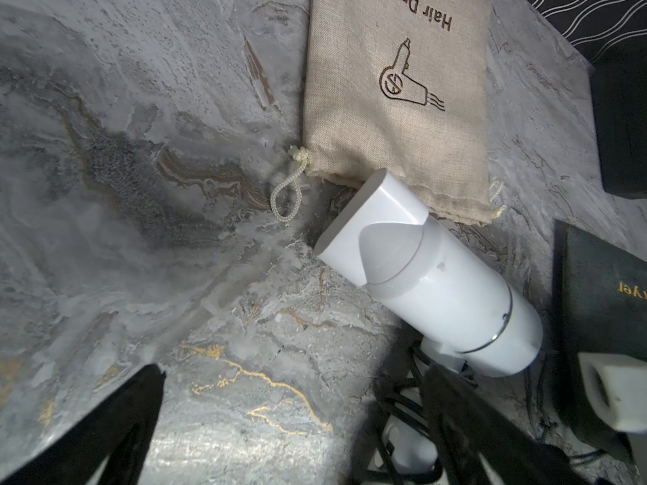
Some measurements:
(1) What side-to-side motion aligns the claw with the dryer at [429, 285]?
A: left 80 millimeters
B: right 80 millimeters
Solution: B
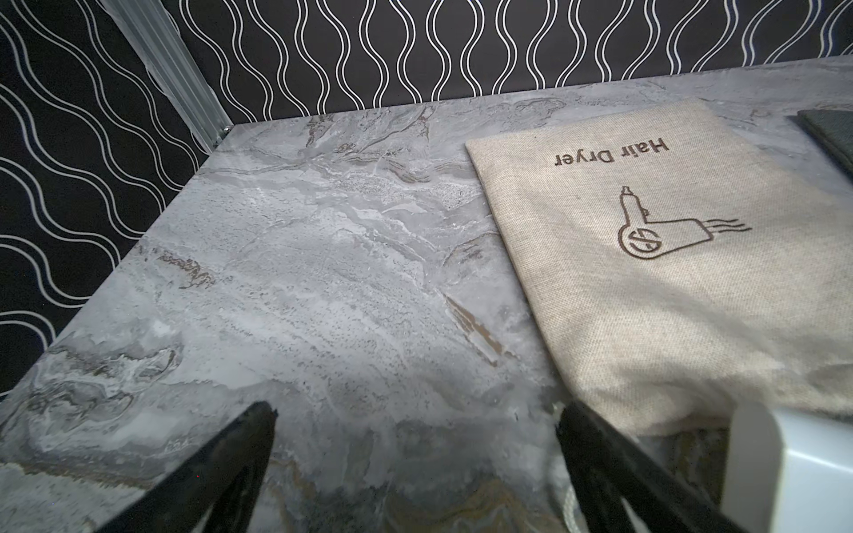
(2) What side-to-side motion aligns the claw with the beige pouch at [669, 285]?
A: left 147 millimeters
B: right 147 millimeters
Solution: B
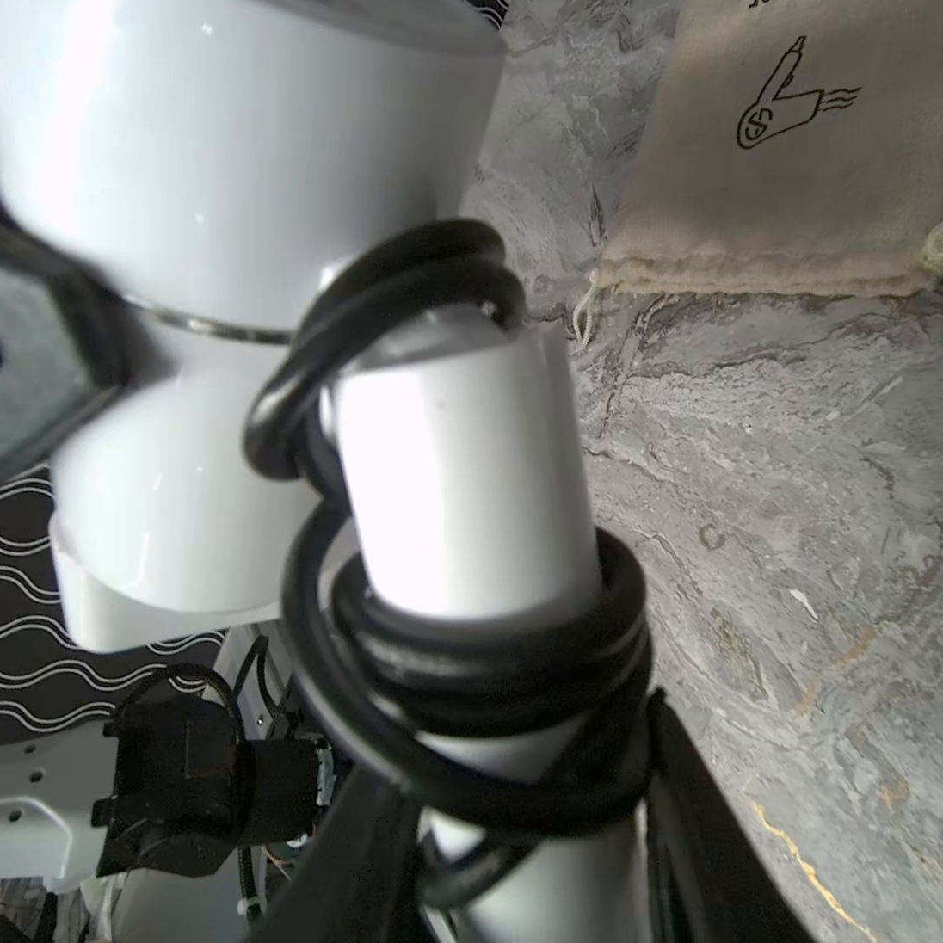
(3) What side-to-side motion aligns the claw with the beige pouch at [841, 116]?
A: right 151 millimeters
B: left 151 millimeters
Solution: A
